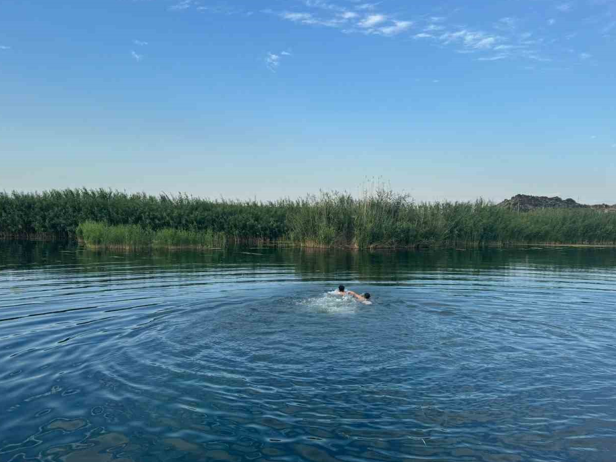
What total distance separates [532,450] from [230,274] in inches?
742

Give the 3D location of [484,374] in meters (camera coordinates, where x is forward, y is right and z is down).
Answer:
(8.42, 3.20, 2.61)

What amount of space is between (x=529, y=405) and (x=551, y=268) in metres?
23.6

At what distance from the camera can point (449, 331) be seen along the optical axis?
460 inches

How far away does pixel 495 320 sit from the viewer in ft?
42.3

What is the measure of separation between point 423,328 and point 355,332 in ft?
6.01

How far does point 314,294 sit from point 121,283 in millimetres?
8168

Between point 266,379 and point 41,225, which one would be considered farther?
point 41,225

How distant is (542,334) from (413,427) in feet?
21.7

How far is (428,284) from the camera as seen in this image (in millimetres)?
20188

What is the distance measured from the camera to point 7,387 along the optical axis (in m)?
8.08

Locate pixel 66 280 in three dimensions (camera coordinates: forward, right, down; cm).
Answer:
(2057, -1009, 210)

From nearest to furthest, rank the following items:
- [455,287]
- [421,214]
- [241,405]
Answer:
1. [241,405]
2. [455,287]
3. [421,214]

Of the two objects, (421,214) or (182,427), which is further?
(421,214)

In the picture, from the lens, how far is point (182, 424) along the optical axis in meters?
6.52

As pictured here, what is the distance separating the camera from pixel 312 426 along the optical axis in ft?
20.8

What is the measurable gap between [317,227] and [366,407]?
3720 centimetres

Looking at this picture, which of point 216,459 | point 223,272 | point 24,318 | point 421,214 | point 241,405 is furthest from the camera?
point 421,214

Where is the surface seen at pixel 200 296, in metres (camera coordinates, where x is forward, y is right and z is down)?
(16.83, -3.73, 2.31)

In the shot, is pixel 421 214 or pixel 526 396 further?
pixel 421 214

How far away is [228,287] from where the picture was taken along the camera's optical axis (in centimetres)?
1896

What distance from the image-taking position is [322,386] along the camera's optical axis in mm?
7826

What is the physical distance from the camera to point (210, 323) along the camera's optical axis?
1261 cm
